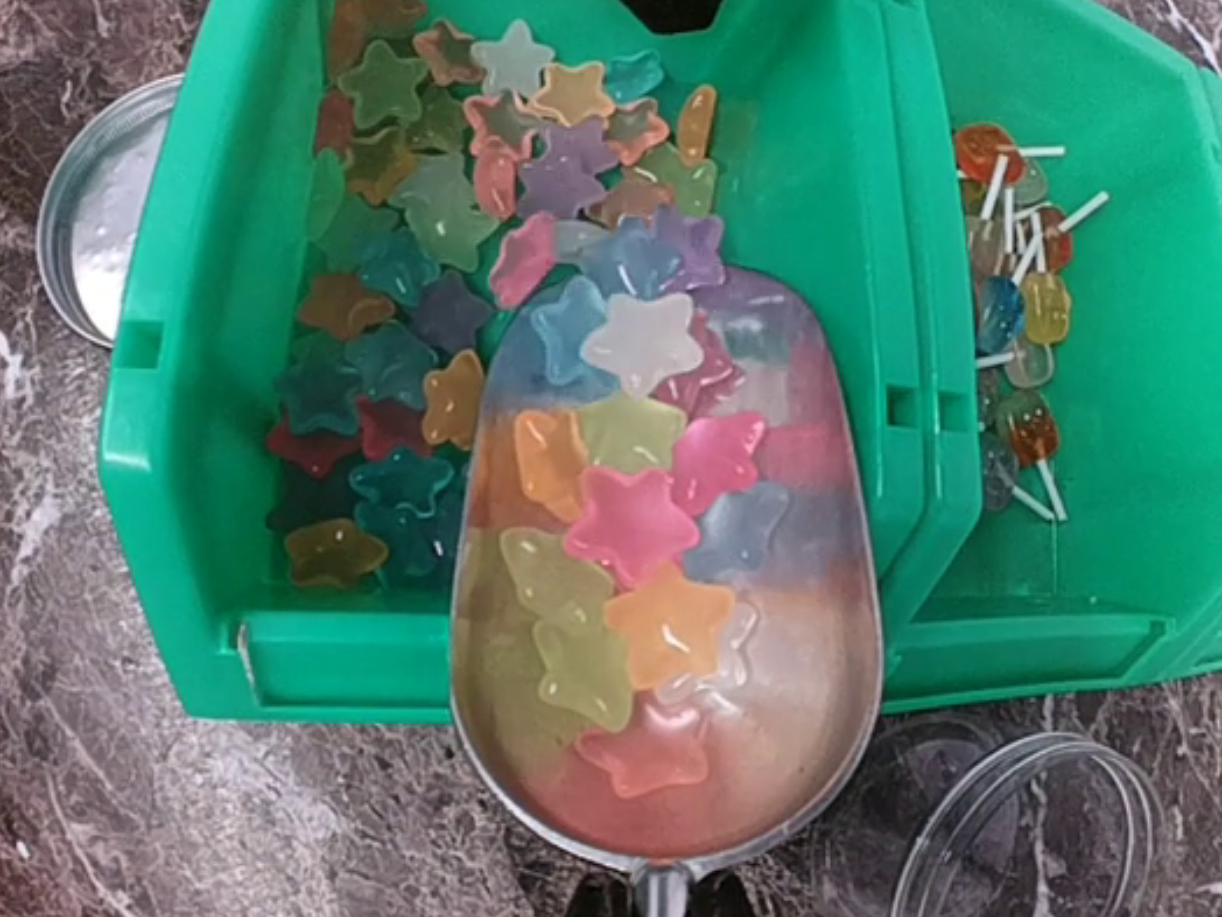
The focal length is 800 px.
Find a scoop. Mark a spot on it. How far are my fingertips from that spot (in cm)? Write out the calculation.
Where the fingertips would meet: at (657, 906), depth: about 9.4 cm
Scoop: at (591, 598), depth: about 10.5 cm
Ahead = object depth - fingertip depth = 10.5 - 9.4 = 1.1 cm
Right of the fingertips: about -0.9 cm
Down from the fingertips: about -3.9 cm
Straight-line distance = sqrt(ahead^2 + right^2 + down^2) = sqrt(1.1^2 + (-0.9)^2 + (-3.9)^2) = 4.2 cm
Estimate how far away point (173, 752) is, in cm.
17.4
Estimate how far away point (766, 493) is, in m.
0.113
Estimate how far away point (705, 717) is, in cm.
9.9
